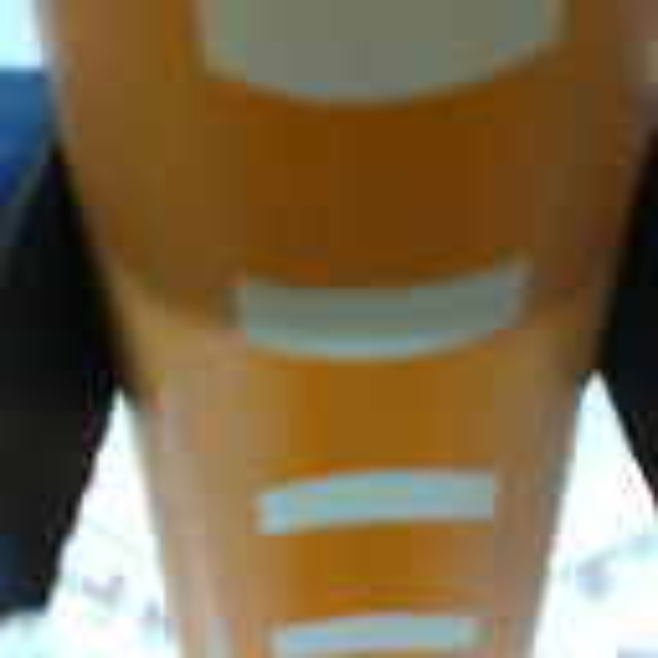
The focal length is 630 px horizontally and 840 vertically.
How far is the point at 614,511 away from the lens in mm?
136

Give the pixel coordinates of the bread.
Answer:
(336, 388)

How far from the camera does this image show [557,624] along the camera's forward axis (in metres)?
0.15

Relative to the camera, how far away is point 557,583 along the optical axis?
147 mm

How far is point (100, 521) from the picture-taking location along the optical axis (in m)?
0.17

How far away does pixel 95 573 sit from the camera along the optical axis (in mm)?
181

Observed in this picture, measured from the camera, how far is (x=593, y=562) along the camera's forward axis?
0.14 m

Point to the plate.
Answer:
(74, 588)

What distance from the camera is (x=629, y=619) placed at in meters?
0.15
